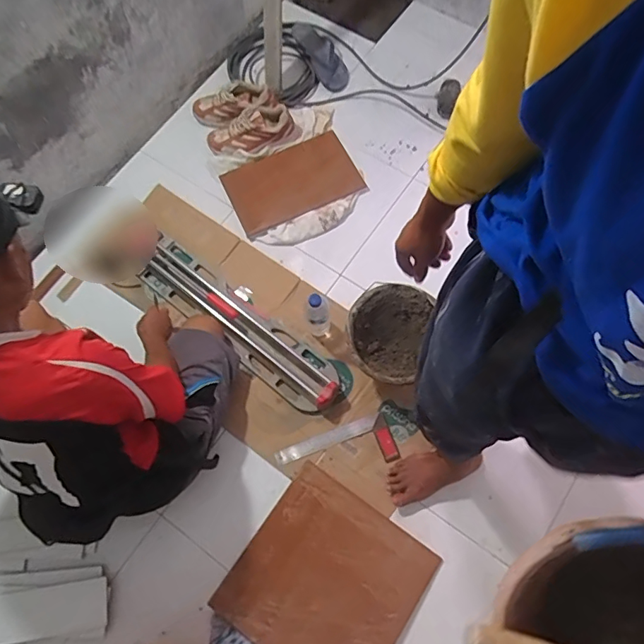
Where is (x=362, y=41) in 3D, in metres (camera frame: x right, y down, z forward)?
(0.140, -0.966, 1.671)

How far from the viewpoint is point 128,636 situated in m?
1.13

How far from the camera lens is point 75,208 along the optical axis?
143.5 centimetres

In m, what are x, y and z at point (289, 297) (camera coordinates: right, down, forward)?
(-0.094, -0.070, 1.397)

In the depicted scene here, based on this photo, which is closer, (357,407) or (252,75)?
(357,407)

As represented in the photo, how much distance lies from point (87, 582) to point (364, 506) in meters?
0.69

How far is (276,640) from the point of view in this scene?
1099 mm

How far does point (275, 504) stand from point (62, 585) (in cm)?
53.3

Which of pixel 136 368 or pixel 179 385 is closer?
pixel 136 368

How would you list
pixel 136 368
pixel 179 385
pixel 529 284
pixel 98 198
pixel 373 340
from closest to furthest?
1. pixel 529 284
2. pixel 136 368
3. pixel 179 385
4. pixel 373 340
5. pixel 98 198

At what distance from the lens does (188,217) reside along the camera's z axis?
4.947 feet

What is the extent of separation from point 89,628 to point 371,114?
5.345ft

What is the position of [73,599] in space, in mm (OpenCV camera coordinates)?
(-586, 656, 1146)

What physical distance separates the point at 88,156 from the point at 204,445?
3.159 ft

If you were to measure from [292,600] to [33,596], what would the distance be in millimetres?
615

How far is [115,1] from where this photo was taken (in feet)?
4.06

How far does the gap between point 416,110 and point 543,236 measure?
1.37 m

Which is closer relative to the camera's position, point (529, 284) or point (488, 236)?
point (529, 284)

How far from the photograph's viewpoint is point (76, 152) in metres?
1.44

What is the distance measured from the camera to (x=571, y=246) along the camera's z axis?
308mm

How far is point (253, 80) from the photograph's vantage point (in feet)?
5.35

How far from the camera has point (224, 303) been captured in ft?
4.46

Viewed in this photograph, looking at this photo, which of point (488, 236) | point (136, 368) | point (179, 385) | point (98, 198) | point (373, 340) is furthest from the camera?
point (98, 198)
